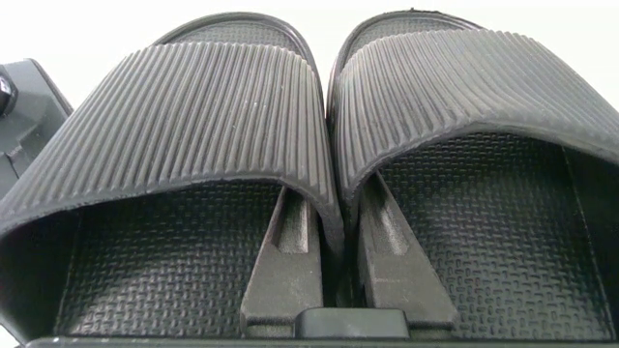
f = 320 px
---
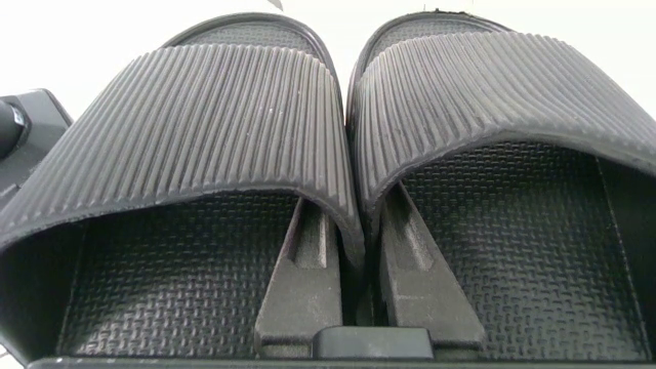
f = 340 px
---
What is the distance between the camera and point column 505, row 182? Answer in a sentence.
The distance from the camera to point column 505, row 182 is 12.1 centimeters.
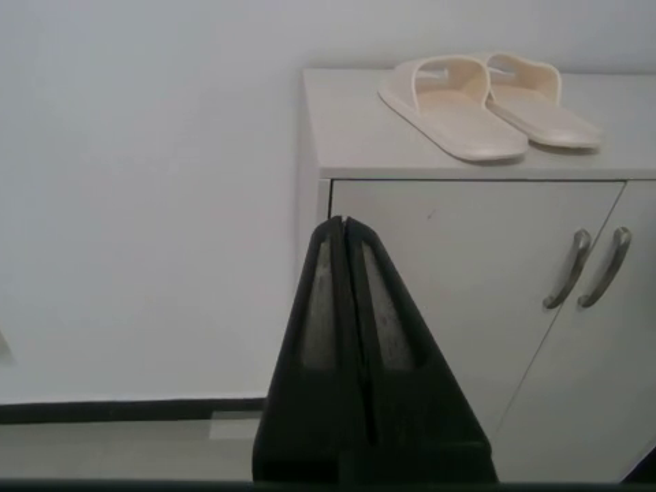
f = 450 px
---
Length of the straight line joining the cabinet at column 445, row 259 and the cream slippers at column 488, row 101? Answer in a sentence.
The Euclidean distance from the cabinet at column 445, row 259 to the cream slippers at column 488, row 101 measures 15.3 centimeters.
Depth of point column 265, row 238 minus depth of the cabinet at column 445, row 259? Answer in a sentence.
Point column 265, row 238 is farther from the camera than the cabinet at column 445, row 259 by 27.5 centimeters.
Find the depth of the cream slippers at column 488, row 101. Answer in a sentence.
Looking through the camera, the cream slippers at column 488, row 101 are about 40.3 centimeters away.
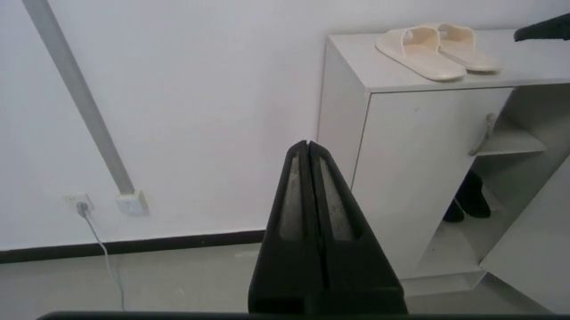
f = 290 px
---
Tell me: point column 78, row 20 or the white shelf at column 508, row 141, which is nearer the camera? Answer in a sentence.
Of the two, point column 78, row 20 and the white shelf at column 508, row 141, the one nearest the camera is point column 78, row 20.
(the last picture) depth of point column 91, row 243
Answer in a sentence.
The z-distance from the camera to point column 91, row 243 is 90.1 centimeters.
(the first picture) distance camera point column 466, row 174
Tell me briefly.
The depth of point column 466, row 174 is 11.8 centimeters.
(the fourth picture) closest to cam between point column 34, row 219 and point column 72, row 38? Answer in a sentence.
Comparing point column 34, row 219 with point column 72, row 38, the nearer to the camera is point column 72, row 38.
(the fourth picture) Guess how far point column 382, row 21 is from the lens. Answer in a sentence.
The distance between the camera and point column 382, row 21 comes out to 60.1 centimeters.
